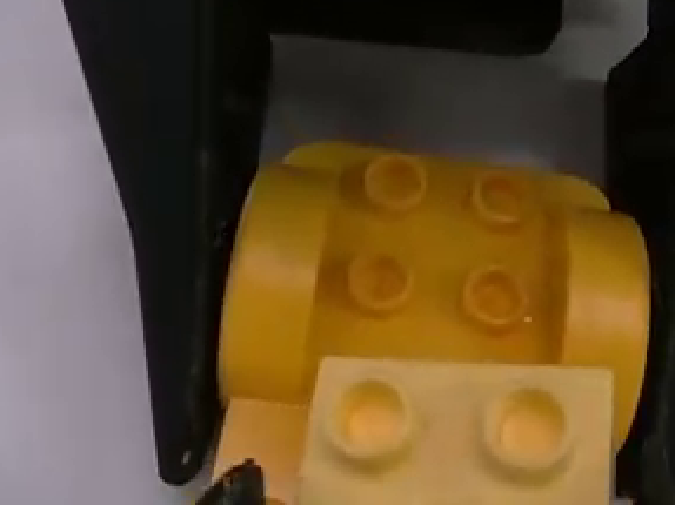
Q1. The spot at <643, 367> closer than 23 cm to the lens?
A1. yes

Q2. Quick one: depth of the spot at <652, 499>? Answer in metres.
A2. roughly 0.085 m

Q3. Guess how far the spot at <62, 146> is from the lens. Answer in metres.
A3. roughly 0.162 m

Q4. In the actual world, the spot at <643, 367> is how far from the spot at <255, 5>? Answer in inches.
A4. roughly 3.1 in

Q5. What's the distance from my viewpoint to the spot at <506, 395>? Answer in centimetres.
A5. roughly 9.4 cm

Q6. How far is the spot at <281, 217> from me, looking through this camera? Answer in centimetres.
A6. roughly 12.1 cm

